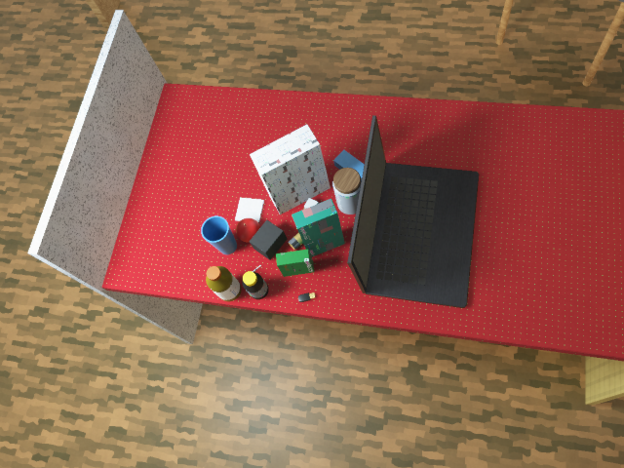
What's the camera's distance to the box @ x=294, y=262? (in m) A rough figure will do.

~1.3 metres

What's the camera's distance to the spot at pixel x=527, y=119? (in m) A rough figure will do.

~1.4 metres

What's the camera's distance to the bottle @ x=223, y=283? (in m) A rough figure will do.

~1.3 metres

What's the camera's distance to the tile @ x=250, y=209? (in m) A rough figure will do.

~1.4 metres

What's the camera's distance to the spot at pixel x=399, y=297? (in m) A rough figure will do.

~1.3 metres

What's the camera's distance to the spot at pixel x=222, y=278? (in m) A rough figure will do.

~1.3 metres

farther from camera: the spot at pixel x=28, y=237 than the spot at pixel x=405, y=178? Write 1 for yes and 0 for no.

1

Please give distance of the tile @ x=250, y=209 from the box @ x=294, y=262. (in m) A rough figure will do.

~0.2 metres

